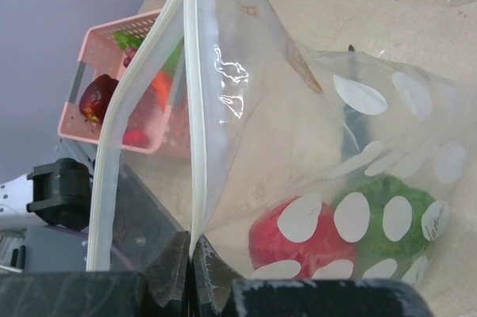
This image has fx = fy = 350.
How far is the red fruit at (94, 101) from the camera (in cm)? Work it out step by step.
True size ≈ 8.4 cm
Endpoints: (88, 118), (105, 74)
Apparent size = √((105 - 88)² + (118 - 74)²) = 47 px
Depth = focal length × true size / apparent size = 350 × 8.4 / 47 = 62.6 cm
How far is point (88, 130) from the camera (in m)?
0.663
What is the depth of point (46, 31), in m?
0.647
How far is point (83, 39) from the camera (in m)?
0.641
